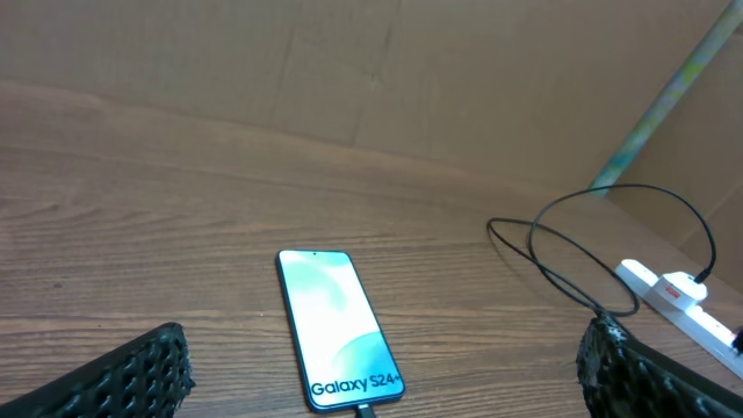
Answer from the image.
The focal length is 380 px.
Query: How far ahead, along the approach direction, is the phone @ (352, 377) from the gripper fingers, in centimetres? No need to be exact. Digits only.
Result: 12
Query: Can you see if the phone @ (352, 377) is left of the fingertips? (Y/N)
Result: Y
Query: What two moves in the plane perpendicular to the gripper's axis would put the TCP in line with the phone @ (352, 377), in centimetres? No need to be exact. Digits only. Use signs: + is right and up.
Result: [-1, -16]
